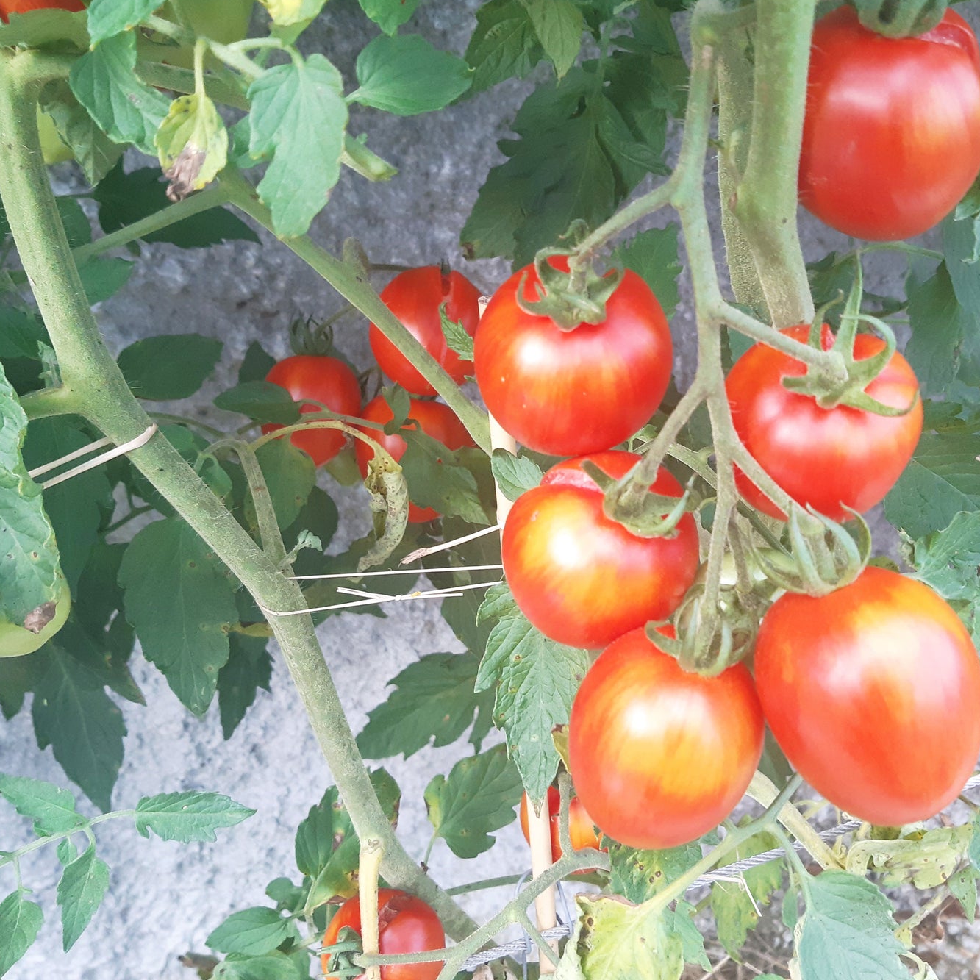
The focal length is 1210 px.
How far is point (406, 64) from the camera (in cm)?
29.8
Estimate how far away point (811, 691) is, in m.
0.254
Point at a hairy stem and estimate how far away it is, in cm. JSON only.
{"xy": [161, 456], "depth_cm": 36.9}
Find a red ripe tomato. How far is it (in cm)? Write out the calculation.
Location: (873, 696)
Opposite edges: (807, 595), (939, 810)
Size in the image = √((939 − 807)² + (810 − 595)²) = 252 px
True size ≈ 5.3 cm
Distance from the camera = focal length × true size / size in the image = 1210 × 5.3 / 252 = 25.4 cm
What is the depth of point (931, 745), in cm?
25.6
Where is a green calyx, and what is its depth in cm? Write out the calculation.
Location: (568, 292)
Opposite edges: (518, 290), (613, 295)
Size in the image = √((613 − 518)² + (295 − 290)²) = 95 px
True size ≈ 2.1 cm
Distance from the camera = focal length × true size / size in the image = 1210 × 2.1 / 95 = 26.7 cm
